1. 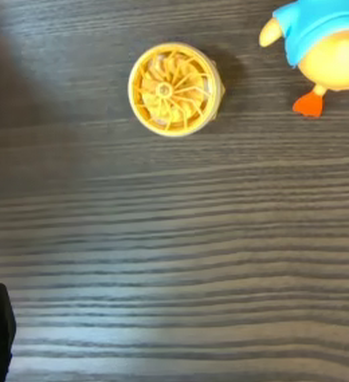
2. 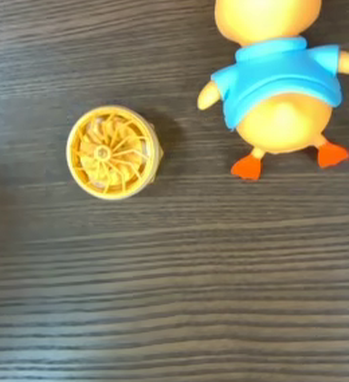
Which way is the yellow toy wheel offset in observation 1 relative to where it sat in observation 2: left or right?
Right.
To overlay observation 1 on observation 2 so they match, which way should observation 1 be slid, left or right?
Left.
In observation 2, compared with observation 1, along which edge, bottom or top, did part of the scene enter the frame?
Top.
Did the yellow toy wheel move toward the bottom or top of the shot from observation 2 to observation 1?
Top.
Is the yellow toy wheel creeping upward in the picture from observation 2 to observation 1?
Yes.
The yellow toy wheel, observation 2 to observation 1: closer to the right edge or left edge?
Right edge.
